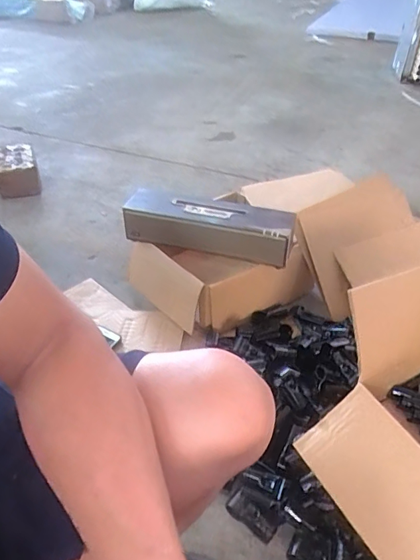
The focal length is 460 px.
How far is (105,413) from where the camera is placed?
0.34 m

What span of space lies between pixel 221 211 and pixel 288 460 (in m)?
0.56

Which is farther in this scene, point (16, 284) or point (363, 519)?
point (363, 519)

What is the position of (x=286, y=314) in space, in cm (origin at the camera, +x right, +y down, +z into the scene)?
(17.6, 8.0, 105.4)

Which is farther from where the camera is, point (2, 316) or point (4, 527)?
point (4, 527)

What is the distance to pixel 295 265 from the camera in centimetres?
111.7

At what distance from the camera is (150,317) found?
3.589ft

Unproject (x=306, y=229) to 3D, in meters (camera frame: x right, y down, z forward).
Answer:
(0.231, -0.119, 1.086)

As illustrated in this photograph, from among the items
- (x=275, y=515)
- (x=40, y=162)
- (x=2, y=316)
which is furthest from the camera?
(x=40, y=162)

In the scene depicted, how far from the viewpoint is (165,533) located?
29.4 cm

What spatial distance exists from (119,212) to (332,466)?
1127 millimetres

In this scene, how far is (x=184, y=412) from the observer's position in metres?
0.39

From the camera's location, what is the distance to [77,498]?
1.033ft

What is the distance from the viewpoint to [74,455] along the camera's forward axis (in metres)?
0.33

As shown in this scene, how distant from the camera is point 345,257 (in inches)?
42.23

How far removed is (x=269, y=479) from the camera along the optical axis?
2.383ft

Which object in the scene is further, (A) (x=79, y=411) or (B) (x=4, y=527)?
(B) (x=4, y=527)

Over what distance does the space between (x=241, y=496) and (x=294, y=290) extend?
1.804 ft

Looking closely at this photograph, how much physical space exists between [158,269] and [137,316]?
12.4 cm

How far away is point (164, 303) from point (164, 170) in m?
0.84

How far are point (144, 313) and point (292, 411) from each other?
1.478 ft

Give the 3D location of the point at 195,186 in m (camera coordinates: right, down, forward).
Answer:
(-0.052, -0.335, 1.637)

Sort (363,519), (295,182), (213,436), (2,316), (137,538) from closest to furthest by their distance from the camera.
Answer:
(137,538), (2,316), (213,436), (363,519), (295,182)
